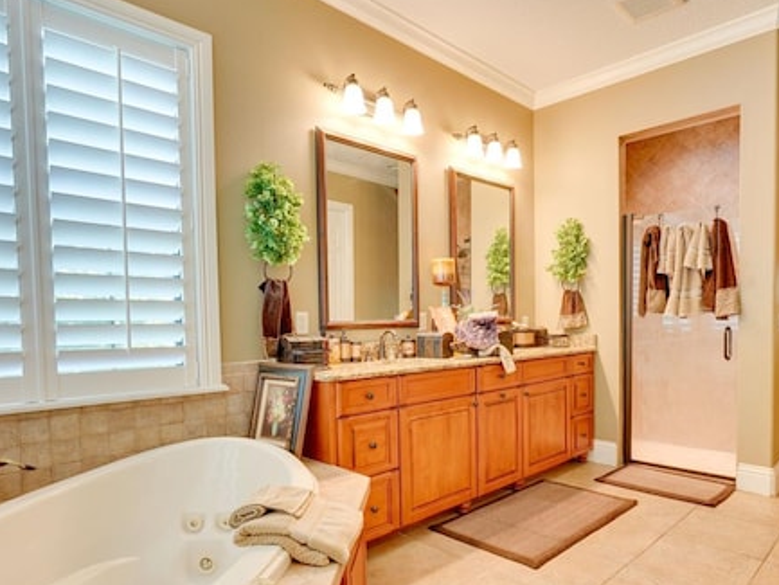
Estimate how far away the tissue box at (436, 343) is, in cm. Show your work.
Edges: (415, 340), (453, 340)
Real size ≈ 23.2 cm
Apparent size = 453 − 415 = 38 px
Focal length ≈ 520 px
Depth = focal length × real size / apparent size = 520 × 23.2 / 38 = 317.5 cm
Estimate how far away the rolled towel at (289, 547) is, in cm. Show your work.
Edges: (237, 533), (332, 562)
Real size ≈ 26.7 cm
Apparent size = √((332 − 237)² + (562 − 533)²) = 99 px
Depth = focal length × real size / apparent size = 520 × 26.7 / 99 = 140.2 cm
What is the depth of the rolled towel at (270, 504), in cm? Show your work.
Edges: (231, 512), (313, 497)
Real size ≈ 24.5 cm
Apparent size = √((313 − 231)² + (512 − 497)²) = 83 px
Depth = focal length × real size / apparent size = 520 × 24.5 / 83 = 153.5 cm
